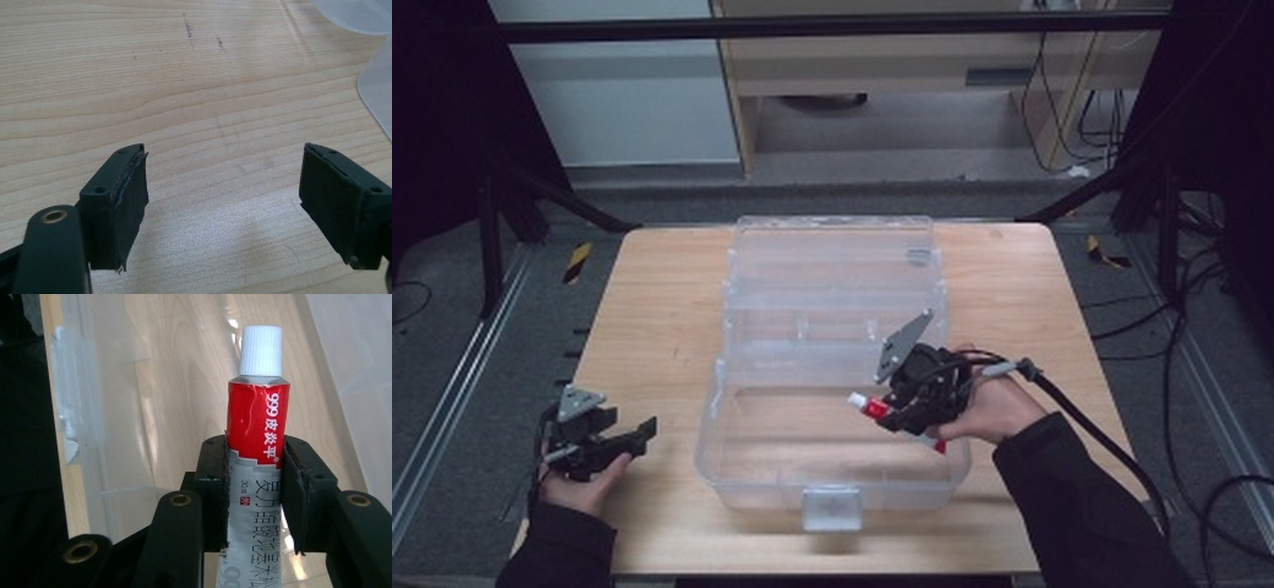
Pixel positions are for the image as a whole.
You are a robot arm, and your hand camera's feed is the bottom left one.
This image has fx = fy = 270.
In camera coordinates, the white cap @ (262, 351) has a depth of 9.1 centimetres.
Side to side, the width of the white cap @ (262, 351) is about 1.4 centimetres.
